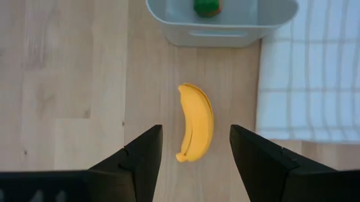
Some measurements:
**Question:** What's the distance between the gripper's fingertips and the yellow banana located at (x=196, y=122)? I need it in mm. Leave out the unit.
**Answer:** 101

